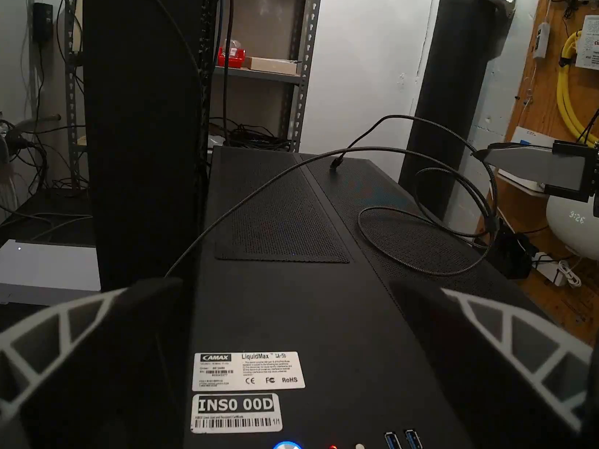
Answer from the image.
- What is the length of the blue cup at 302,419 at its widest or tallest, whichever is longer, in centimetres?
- I can't see the blue cup here.
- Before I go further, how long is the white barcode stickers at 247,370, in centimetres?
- Around 7.0cm.
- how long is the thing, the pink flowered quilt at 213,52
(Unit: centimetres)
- I don't see any pink flowered quilt in this image.
